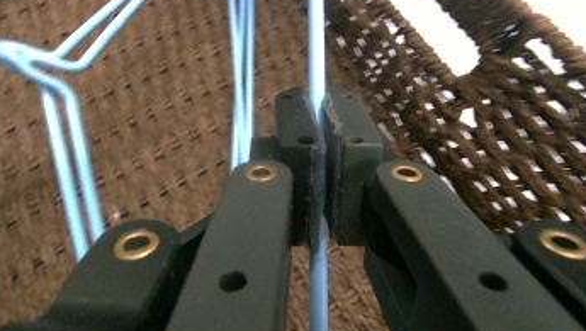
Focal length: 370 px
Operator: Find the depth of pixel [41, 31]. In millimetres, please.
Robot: 223 millimetres
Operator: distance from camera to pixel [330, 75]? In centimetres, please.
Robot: 25 centimetres
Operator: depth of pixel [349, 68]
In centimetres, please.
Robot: 25 centimetres
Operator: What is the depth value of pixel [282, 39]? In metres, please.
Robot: 0.25 metres
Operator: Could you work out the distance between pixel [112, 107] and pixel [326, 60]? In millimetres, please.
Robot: 141 millimetres
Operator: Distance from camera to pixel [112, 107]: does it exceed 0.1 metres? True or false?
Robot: true
